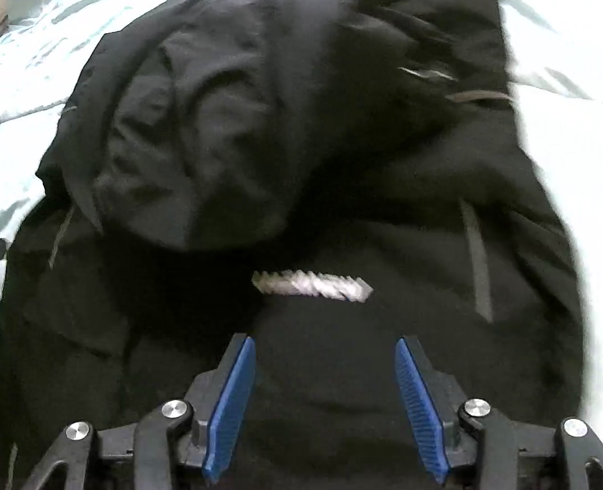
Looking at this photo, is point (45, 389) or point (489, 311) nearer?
point (489, 311)

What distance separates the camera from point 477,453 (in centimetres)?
5.7

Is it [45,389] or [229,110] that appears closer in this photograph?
[229,110]

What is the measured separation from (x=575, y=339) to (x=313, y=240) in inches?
7.08

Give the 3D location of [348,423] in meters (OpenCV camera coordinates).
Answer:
(0.025, 0.101, 0.175)

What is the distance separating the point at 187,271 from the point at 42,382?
0.19m

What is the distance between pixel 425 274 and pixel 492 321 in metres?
0.05

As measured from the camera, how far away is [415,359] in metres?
0.10

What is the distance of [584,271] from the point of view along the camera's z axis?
0.17 metres

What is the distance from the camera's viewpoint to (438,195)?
8.08 inches

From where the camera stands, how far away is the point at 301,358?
19.2 cm

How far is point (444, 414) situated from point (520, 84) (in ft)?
0.90

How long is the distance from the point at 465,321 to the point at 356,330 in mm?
64

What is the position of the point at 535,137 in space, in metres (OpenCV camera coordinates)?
(0.172, -0.083, 0.205)

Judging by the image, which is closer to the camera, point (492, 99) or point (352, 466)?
point (352, 466)

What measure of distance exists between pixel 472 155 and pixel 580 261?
4.06 inches

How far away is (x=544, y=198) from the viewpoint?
0.19m

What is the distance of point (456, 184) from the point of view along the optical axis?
202 mm

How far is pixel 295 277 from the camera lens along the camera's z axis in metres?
0.21

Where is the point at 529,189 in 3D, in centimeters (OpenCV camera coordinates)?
(14.9, -3.8, 19.0)

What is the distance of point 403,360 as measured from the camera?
102 millimetres
